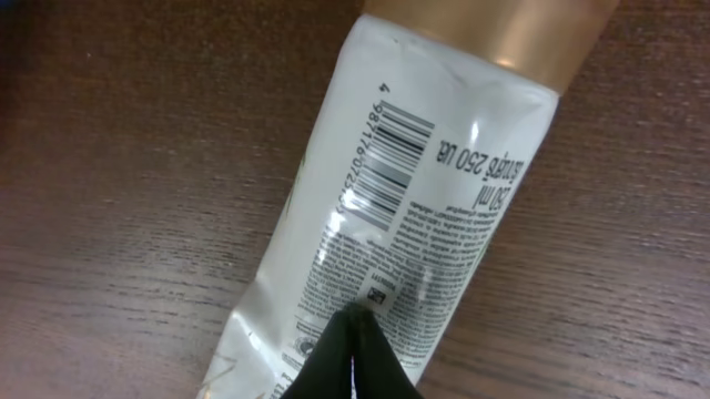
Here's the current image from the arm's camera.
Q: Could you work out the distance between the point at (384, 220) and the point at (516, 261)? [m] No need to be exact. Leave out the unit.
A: 0.06
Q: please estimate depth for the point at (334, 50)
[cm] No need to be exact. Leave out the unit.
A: 12
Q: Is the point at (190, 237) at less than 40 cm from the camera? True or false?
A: True.
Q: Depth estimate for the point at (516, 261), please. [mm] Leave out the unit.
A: 117
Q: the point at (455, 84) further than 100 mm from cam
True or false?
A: False.
